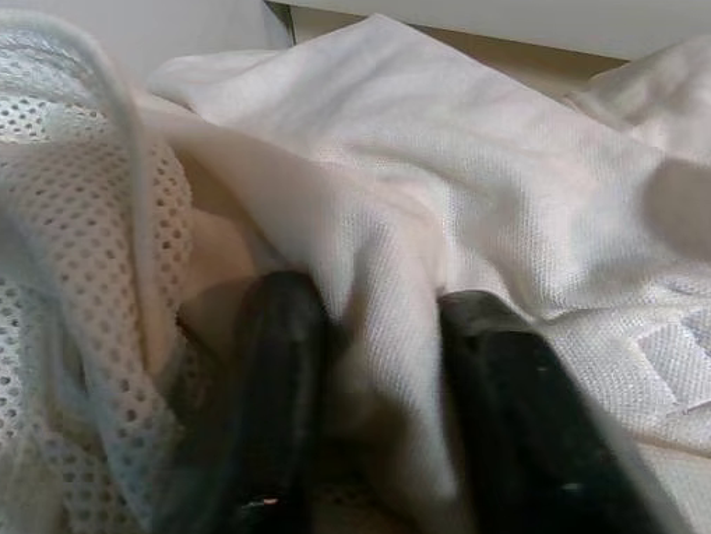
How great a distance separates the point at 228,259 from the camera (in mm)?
91

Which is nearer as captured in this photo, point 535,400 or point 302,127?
point 535,400

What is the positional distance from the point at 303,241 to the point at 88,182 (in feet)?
0.11

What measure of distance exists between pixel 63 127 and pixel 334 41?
7.4 cm

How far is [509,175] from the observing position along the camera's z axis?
0.10 meters

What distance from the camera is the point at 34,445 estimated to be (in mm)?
83

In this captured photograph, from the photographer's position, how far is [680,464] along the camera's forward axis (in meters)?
0.09

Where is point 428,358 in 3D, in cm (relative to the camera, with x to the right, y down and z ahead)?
(1.0, 1.2, 7.6)

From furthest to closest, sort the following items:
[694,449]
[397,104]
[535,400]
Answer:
[397,104]
[694,449]
[535,400]

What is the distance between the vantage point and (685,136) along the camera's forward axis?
0.12 m

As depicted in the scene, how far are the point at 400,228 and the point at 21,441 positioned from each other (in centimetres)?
6.6

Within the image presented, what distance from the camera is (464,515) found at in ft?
0.24

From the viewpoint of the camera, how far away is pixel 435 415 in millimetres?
74

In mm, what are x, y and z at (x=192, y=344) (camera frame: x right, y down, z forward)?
(-24, 11, 82)

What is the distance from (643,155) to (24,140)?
116 millimetres

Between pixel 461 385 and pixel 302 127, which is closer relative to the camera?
pixel 461 385

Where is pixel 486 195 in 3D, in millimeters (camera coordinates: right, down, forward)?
(24, -13, 104)

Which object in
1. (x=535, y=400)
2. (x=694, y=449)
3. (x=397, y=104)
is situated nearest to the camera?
(x=535, y=400)

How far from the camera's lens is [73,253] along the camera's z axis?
7.6 cm

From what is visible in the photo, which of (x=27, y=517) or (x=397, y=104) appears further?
(x=397, y=104)

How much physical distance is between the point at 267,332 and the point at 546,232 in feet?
0.17

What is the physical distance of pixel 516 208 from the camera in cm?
10.1
